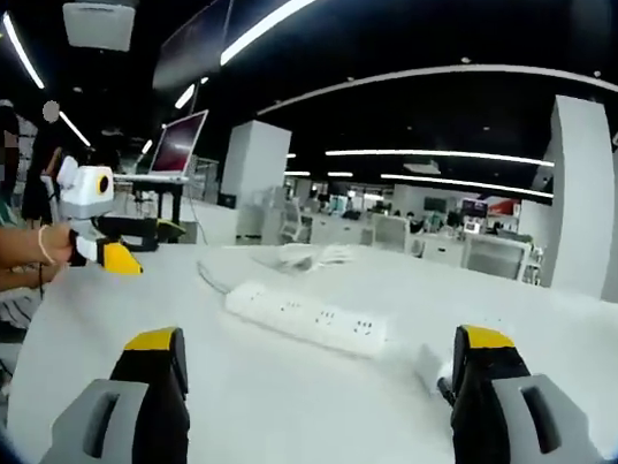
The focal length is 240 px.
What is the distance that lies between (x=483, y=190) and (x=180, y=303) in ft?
18.21

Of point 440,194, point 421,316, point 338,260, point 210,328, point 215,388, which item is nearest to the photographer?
point 215,388

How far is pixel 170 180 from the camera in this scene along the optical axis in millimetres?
674

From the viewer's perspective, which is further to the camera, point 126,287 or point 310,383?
point 126,287

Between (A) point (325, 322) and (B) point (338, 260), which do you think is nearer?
(A) point (325, 322)

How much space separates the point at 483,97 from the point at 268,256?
343.9 cm

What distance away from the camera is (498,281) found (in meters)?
0.65

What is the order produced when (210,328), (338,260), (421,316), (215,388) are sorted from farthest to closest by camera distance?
(338,260)
(421,316)
(210,328)
(215,388)

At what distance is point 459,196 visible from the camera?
4.46 metres

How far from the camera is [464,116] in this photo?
9.392 ft

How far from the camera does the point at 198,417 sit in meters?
0.12

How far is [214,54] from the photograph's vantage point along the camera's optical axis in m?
0.56

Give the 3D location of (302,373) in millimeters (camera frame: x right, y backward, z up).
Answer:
(-8, -202, -133)

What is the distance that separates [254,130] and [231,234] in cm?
327.7

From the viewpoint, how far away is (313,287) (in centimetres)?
45.8

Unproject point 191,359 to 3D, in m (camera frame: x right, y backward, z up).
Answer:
(-0.111, -0.186, -0.119)

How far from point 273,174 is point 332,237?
2.54 meters

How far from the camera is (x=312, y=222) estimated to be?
332.2cm

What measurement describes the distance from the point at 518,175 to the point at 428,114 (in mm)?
2609

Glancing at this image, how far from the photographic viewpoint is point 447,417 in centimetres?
13.6

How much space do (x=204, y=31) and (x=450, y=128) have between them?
405.1 cm

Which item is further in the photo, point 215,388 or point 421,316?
point 421,316

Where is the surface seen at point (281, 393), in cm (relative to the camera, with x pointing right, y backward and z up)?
(-2.4, -16.9, -13.4)
